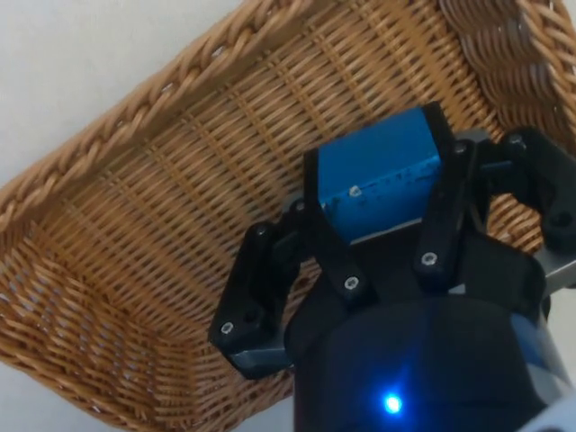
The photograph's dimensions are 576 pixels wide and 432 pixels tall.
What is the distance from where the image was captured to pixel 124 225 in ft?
0.968

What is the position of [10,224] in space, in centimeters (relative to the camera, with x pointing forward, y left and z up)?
(23.6, 11.9, 0.1)

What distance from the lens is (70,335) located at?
29.9cm

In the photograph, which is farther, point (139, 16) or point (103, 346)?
point (103, 346)

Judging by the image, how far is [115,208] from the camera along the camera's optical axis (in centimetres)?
29.0

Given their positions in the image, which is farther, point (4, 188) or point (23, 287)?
point (23, 287)

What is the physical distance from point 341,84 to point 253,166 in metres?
0.061

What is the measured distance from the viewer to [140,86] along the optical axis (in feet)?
0.684

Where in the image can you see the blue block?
[378, 175]

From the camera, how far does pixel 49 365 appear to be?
286 millimetres

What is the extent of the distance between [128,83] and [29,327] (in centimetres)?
13.4

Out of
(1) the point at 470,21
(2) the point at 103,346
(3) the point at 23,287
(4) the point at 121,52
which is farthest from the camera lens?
(2) the point at 103,346

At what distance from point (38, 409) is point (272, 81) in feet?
0.961

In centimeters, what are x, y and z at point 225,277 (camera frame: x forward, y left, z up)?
(32.2, 3.8, -3.1)

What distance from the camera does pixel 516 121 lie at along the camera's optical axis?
0.896ft

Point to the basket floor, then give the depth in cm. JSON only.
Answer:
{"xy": [180, 207], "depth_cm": 29.3}

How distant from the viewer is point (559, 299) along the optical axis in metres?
0.372

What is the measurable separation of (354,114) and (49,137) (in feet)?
0.513

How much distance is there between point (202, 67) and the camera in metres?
0.204
